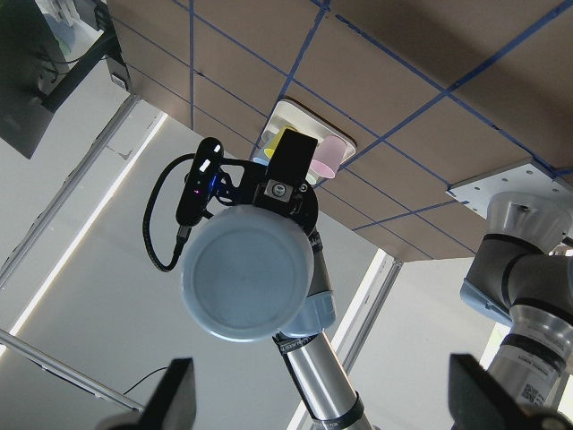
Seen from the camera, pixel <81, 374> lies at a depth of 1.31 m.
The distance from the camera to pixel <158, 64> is 1.18 m.
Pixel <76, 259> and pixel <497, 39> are 2.50 m apart.
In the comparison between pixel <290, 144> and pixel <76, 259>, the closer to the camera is pixel <290, 144>.
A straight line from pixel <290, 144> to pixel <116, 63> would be 1.26 m long.
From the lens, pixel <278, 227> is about 0.18 m away.
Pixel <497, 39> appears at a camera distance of 0.54 m.
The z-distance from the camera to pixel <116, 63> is 1.34 m.
